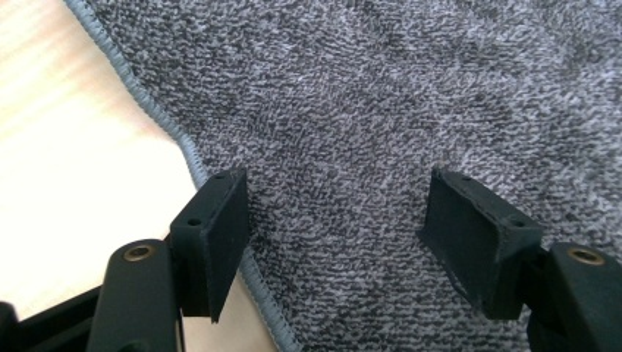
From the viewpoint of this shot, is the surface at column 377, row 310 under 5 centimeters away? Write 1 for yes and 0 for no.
0
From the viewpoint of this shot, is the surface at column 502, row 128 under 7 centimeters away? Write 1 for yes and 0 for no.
0
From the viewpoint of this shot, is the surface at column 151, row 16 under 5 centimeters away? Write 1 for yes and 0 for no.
0
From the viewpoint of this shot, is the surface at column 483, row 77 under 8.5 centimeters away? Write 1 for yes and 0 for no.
0
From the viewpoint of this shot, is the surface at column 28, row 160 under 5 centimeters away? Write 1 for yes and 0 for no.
0
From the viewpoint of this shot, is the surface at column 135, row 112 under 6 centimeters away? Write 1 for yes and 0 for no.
0
